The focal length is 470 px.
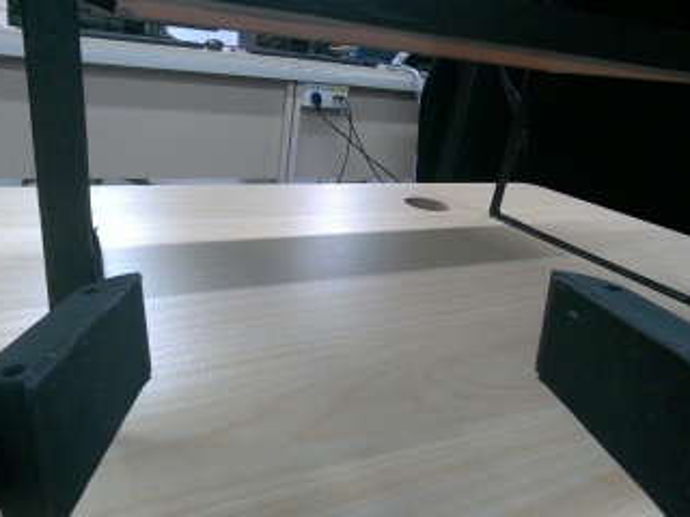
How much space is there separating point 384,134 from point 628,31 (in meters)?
1.397

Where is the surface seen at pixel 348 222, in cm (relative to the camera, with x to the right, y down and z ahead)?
(0.2, -3.5, 46.8)

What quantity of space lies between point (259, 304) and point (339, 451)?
0.122 meters

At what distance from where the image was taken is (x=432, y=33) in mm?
169

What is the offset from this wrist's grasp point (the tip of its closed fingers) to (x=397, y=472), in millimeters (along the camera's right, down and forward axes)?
(19, 72, 62)

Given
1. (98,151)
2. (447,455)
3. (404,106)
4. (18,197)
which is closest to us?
(447,455)

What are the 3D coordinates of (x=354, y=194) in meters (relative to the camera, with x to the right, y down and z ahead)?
(0.011, -0.078, 0.581)

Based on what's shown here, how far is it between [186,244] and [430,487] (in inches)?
10.06

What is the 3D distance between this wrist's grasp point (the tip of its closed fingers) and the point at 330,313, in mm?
174

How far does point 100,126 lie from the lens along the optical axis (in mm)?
1213

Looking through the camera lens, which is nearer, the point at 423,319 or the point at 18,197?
the point at 423,319

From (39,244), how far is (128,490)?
9.64 inches

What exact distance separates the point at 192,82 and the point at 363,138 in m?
0.559

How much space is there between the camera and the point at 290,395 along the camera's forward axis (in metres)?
0.207

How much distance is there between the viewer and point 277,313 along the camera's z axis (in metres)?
0.276

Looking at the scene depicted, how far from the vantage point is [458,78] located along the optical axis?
1.290 m

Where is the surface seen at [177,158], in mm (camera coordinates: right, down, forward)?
(-488, -292, 1331)

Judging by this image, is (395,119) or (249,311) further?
(395,119)

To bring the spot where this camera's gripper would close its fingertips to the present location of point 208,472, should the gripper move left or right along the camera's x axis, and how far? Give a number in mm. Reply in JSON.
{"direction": "left", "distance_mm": 48}

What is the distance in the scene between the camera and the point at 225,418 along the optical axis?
0.186m

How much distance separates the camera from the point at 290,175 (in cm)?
147.2

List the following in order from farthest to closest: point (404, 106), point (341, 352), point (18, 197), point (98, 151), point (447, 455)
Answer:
point (404, 106) > point (98, 151) > point (18, 197) > point (341, 352) > point (447, 455)

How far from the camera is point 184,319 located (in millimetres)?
253

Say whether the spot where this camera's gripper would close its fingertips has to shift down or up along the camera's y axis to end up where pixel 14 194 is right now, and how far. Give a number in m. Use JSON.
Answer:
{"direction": "up", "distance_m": 0.068}

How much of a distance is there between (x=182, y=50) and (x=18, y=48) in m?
0.408

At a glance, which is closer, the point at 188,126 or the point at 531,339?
the point at 531,339

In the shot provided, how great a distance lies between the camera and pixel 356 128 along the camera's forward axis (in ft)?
4.991
